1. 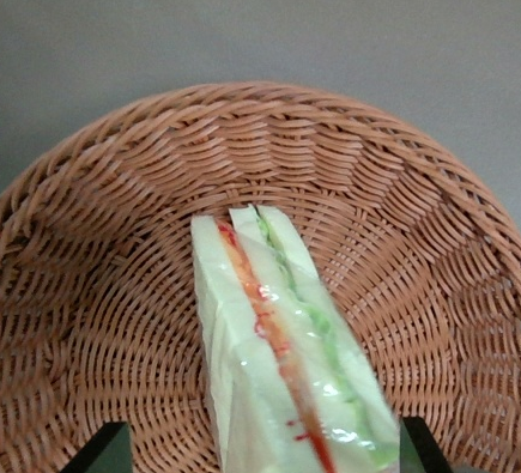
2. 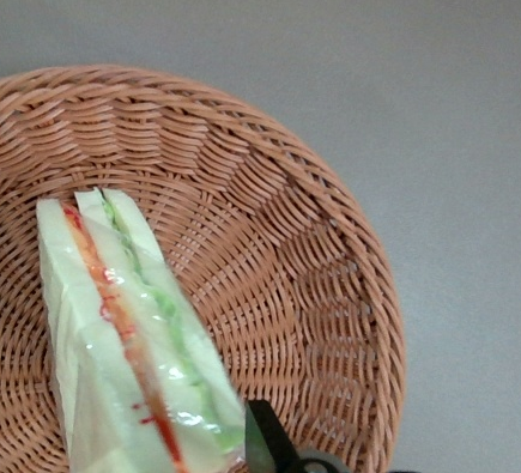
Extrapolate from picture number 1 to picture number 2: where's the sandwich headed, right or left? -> left
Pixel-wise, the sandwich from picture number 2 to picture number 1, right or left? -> right
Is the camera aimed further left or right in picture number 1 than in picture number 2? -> left
